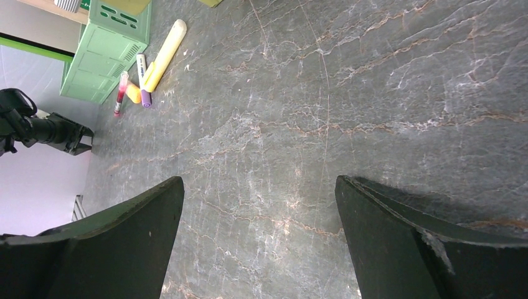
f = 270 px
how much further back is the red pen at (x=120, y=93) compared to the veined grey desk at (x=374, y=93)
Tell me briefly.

Estimated 32.9 centimetres.

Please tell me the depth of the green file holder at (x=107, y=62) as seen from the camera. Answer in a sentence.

I'd estimate 50.6 centimetres.

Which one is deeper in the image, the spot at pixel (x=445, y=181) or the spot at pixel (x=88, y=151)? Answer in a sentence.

The spot at pixel (x=88, y=151) is more distant.

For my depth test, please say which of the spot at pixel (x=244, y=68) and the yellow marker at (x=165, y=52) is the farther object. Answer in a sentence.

The yellow marker at (x=165, y=52) is more distant.

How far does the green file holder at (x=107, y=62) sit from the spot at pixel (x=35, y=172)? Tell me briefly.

Straight line: 43.9 centimetres.

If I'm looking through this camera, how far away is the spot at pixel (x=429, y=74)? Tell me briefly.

Depth: 12.7 centimetres.

